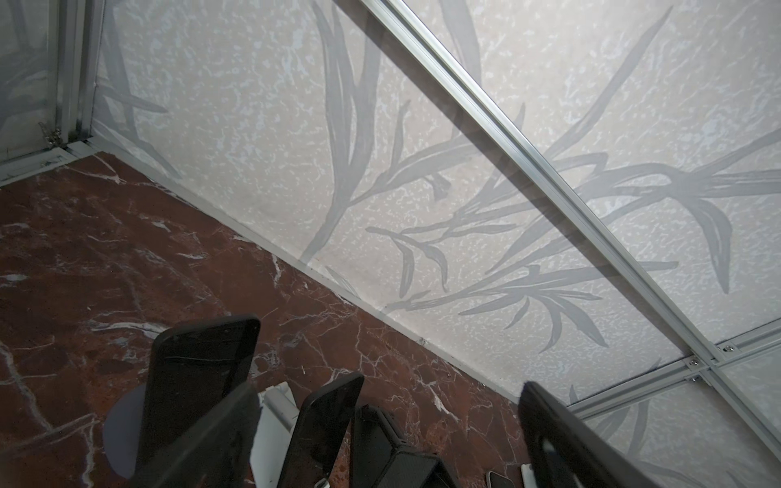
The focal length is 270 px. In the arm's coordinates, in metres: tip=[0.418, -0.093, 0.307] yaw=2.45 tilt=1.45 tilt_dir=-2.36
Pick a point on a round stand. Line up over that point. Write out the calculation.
Round stand: pixel (127, 426)
Going straight down, the gripper lands: below the image
Gap right in the image ≈ -0.076 m
Gap up in the image ≈ 0.072 m
Image right, in the arm's axes = (cos(yaw), sin(yaw)) = (cos(2.45), sin(2.45)) = (-0.770, 0.638)
Image up, in the arm's axes = (-sin(yaw), cos(yaw)) = (-0.638, -0.770)
Move = gap right × image right + gap up × image up = -0.076 × (-0.770, 0.638) + 0.072 × (-0.638, -0.770) = (0.013, -0.104) m
Target = tip + move = (0.418, -0.093) + (0.013, -0.104) = (0.431, -0.197) m
Length of the move = √(0.013² + (-0.104)²) = 0.105 m
Already lined up (within 0.02 m)? 0.105 ≥ 0.02, so no
